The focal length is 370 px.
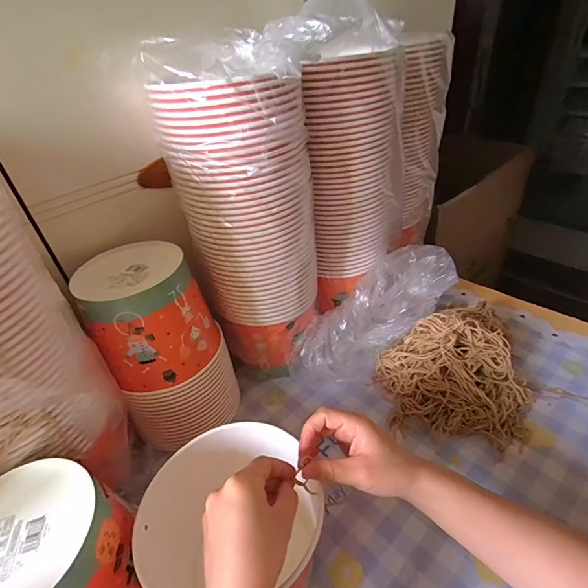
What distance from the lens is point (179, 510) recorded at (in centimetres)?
34.6

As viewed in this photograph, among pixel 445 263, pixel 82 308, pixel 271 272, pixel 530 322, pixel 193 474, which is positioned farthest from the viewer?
pixel 530 322

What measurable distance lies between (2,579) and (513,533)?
414 mm

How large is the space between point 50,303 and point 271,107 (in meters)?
0.283

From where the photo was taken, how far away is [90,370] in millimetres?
383

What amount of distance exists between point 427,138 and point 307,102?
0.922ft

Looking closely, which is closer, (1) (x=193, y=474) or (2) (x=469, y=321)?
(1) (x=193, y=474)

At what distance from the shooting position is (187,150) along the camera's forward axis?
0.386 metres

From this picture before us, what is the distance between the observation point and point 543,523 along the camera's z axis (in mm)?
329

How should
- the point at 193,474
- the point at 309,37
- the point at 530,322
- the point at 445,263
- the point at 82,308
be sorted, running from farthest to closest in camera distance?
the point at 530,322 → the point at 445,263 → the point at 82,308 → the point at 193,474 → the point at 309,37

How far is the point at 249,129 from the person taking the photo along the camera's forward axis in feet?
1.177

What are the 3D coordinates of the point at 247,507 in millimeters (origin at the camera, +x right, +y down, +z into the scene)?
(-33, 153, 263)

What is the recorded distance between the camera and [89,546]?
285mm

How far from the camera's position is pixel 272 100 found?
0.365m

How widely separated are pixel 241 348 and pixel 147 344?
170mm

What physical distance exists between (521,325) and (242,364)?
50.6 centimetres

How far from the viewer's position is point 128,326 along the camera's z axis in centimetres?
40.4

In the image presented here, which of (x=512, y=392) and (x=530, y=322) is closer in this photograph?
(x=512, y=392)

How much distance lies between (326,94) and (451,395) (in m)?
0.420

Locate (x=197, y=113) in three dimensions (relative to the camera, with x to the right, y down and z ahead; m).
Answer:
(-0.094, -0.176, 0.357)

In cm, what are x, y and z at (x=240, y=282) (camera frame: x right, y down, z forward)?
(-6.9, -1.5, 47.6)

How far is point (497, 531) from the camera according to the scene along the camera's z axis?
325 millimetres

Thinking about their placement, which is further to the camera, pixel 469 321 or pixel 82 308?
pixel 469 321
